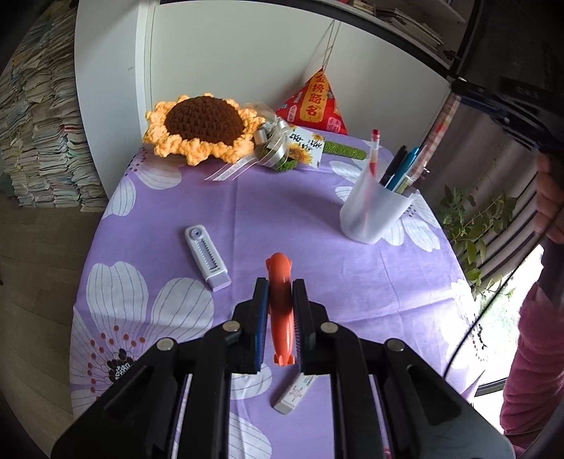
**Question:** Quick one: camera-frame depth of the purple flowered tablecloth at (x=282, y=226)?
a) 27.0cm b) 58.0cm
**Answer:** a

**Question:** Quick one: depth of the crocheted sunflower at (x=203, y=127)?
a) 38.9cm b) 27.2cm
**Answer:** b

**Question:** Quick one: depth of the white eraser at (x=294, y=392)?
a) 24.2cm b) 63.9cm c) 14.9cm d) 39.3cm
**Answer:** c

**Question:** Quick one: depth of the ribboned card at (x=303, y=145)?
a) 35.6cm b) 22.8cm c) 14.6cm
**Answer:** a

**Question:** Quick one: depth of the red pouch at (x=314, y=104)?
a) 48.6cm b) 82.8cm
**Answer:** a

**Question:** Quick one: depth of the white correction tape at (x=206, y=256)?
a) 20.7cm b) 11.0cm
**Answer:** a

